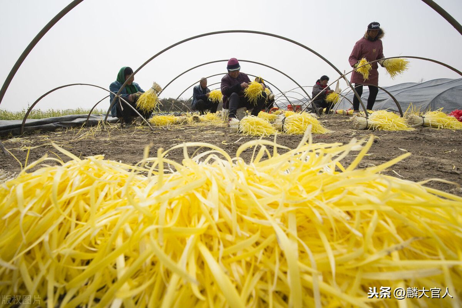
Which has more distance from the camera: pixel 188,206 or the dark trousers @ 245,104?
dark trousers @ 245,104
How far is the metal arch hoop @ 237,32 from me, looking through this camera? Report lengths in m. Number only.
3.27
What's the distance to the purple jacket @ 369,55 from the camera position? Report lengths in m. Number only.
3.61
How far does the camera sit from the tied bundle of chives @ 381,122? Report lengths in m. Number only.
2.94
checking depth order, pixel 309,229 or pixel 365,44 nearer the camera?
pixel 309,229
